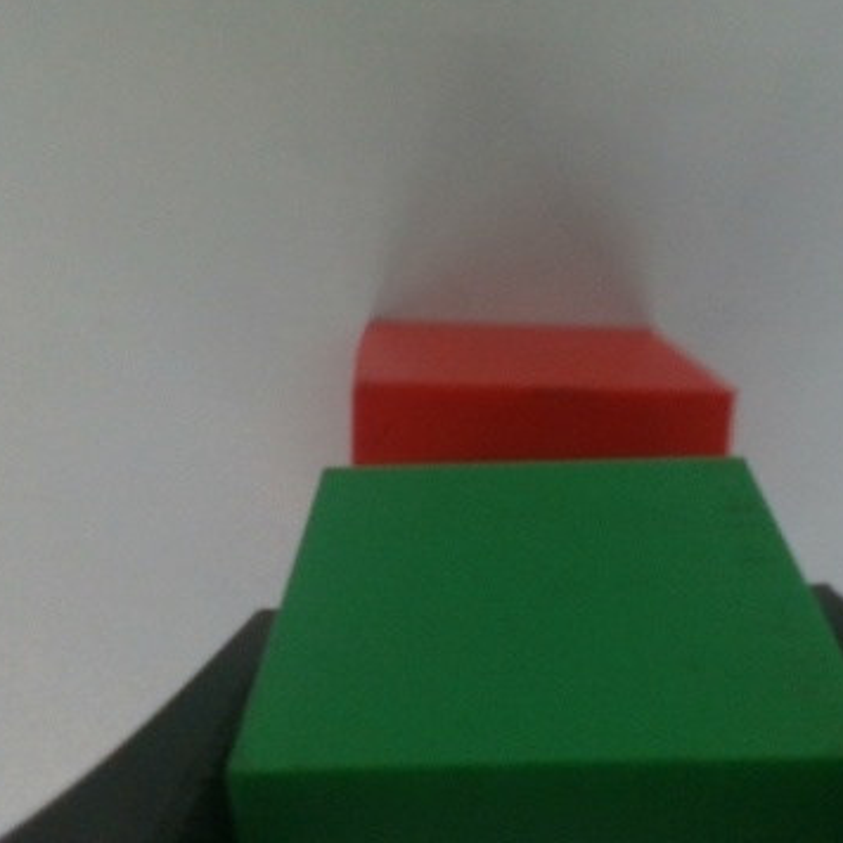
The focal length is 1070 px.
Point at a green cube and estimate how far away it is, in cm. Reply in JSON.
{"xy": [557, 673], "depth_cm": 8.7}
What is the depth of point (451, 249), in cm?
17.6
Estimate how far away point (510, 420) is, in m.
0.138
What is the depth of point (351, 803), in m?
0.081
